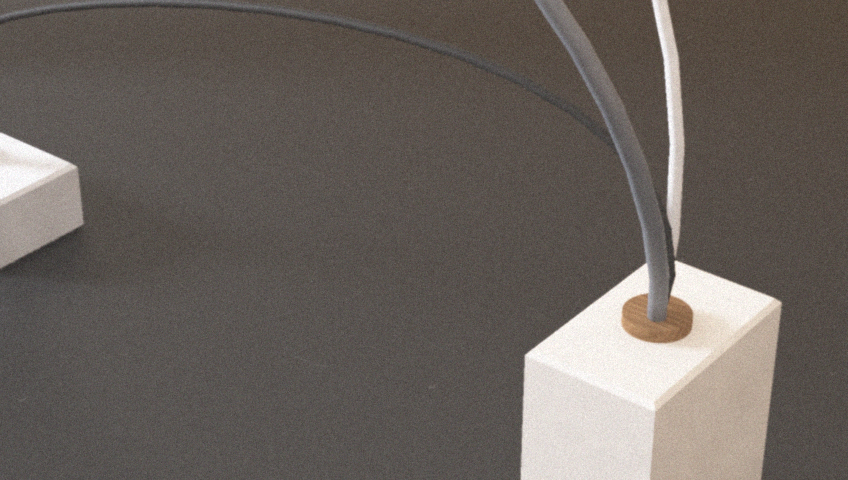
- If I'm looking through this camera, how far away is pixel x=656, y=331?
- 650 mm.
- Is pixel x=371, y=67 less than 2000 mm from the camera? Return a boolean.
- True
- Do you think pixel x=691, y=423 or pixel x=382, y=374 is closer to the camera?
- Pixel x=691, y=423.
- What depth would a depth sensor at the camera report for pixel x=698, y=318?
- 666 mm.
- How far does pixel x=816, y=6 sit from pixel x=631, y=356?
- 555 mm.
